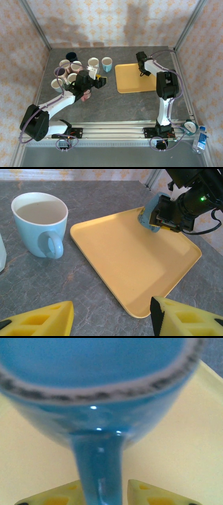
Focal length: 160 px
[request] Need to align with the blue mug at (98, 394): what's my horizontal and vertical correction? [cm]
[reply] 0.8 cm left, 4.2 cm up
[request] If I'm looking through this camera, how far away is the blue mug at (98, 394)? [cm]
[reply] 12.7 cm
